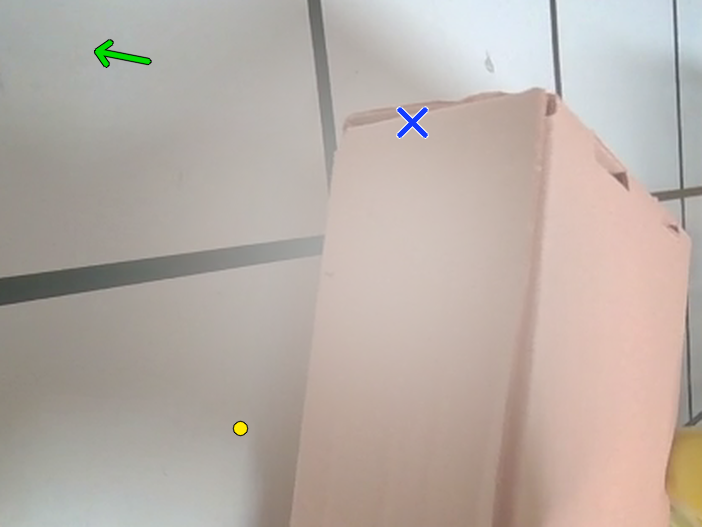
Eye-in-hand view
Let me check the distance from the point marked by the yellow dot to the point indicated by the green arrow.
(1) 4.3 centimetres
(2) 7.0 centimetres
(2)
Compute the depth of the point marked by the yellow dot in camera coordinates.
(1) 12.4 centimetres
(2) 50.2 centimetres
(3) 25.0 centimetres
(1)
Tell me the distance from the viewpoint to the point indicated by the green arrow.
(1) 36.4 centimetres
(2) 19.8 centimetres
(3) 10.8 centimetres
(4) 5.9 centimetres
(3)
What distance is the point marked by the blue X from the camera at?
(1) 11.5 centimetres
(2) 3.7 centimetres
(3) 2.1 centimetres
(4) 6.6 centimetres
(1)
